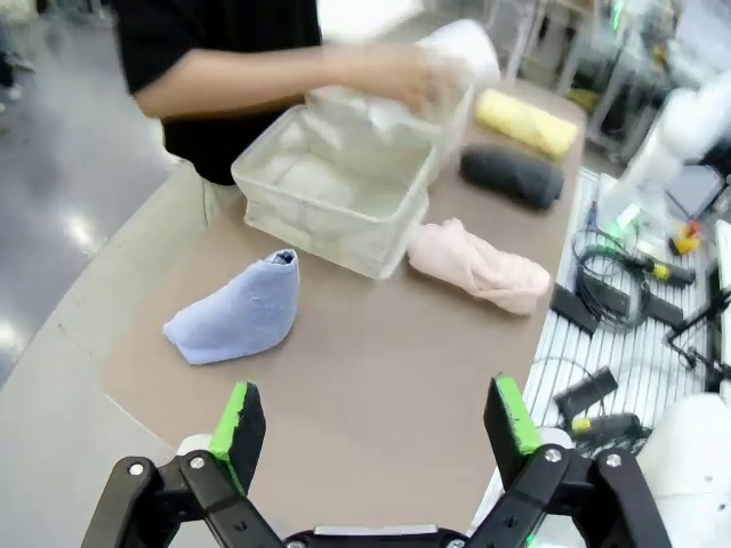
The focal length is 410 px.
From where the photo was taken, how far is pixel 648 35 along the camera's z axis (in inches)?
73.88

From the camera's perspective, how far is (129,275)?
1.635 meters

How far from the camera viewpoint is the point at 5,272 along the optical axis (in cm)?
160.4

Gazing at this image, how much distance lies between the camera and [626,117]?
2.198 meters

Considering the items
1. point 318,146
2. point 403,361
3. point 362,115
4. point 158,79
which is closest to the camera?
point 158,79

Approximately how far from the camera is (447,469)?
0.518m

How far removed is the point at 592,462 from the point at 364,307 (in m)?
0.550

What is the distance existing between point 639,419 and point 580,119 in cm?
78.8

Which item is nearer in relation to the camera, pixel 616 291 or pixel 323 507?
pixel 323 507

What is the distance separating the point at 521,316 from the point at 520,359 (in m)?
0.075

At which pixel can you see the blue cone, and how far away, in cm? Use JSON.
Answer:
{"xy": [241, 314], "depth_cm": 50.5}

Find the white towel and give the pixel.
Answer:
(463, 51)

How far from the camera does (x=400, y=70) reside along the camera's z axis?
484 mm

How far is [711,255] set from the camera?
92.3 cm

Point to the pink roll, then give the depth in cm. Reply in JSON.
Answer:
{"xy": [480, 266], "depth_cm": 59.8}

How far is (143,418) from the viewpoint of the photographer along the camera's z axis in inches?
20.53

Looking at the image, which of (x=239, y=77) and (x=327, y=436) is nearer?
(x=239, y=77)

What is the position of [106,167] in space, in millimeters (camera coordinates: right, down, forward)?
(-1481, -644, 2004)

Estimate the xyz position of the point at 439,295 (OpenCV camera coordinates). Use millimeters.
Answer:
(120, 26, 657)

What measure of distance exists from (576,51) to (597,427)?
208.2 cm
